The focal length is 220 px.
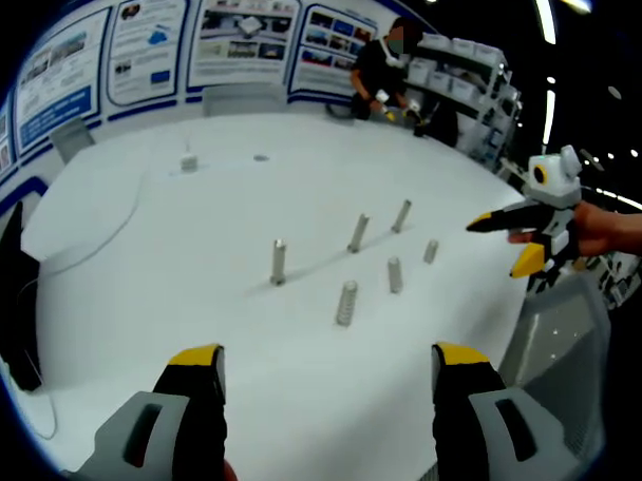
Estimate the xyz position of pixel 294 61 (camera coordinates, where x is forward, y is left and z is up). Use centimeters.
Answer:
(168.7, 27.4, 176.8)

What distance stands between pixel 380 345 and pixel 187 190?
385 millimetres

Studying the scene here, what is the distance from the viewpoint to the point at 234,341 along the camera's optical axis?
18.2cm

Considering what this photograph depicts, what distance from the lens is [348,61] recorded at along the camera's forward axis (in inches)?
76.29

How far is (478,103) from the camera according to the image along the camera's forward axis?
69.27 inches

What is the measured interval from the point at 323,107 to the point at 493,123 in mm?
2350

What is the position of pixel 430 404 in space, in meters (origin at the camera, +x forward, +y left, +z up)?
(0.157, -0.106, -0.161)

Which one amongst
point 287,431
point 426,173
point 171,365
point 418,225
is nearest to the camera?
point 171,365

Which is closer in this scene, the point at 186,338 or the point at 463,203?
the point at 186,338

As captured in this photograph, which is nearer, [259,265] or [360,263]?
[259,265]

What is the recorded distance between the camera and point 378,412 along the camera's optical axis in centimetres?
15.0

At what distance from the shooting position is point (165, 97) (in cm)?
127.7

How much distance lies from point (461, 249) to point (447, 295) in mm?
146

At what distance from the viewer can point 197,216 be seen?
299 millimetres

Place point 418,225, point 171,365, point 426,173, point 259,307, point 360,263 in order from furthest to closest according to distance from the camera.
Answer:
point 426,173, point 418,225, point 360,263, point 259,307, point 171,365

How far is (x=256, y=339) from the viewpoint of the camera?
189 millimetres

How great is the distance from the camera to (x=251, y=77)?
1.612 metres

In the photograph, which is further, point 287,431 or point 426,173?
point 426,173

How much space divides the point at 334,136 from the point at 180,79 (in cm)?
166.3

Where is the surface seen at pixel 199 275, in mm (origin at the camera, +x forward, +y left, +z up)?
(226, 139, -40)

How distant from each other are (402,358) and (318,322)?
96mm

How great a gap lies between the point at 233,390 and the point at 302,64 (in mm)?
2493

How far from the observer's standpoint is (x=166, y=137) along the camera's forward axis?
1.825ft
